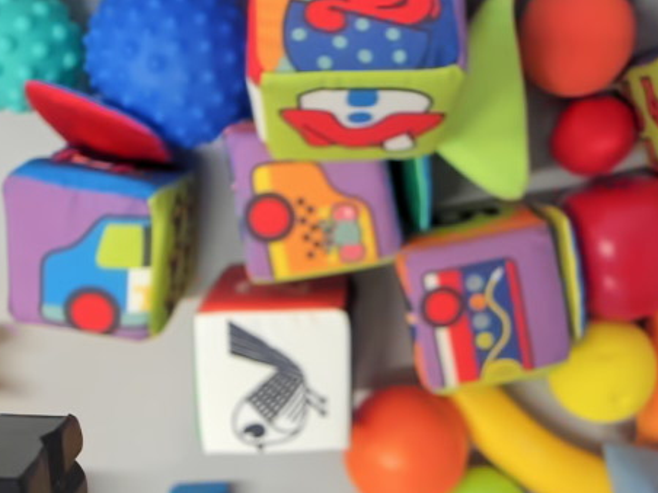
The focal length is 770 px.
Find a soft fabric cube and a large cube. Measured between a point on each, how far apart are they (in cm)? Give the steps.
Soft fabric cube: at (355, 28), depth ≈ 27.4 cm
Large cube: at (313, 220), depth ≈ 36.2 cm
Difference across the image ≈ 6.9 cm
Depth difference = 36.2 - 27.4 = 8.8 cm
Total distance = sqrt(difference across the image^2 + depth difference^2) = sqrt(6.9^2 + 8.8^2) = 11.2 cm
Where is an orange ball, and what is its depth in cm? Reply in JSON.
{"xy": [408, 453], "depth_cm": 41.0}
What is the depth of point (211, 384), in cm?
38.3
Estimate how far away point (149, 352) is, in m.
0.463
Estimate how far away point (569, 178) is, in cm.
43.6
